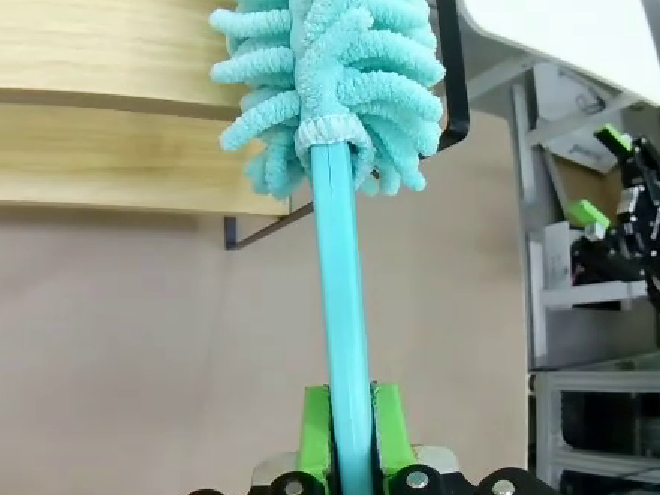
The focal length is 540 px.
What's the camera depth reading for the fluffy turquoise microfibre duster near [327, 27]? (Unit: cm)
12.7
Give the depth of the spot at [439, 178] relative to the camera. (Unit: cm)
67.7
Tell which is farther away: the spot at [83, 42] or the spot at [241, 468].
spot at [241, 468]
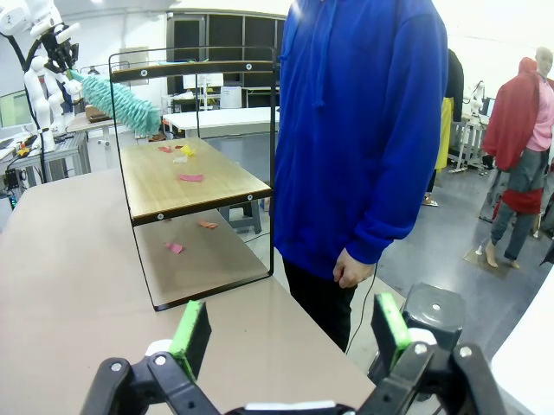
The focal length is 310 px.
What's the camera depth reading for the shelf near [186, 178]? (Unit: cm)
49.3
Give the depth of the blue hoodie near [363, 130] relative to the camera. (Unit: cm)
51.0
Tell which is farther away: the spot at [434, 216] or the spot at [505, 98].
spot at [434, 216]
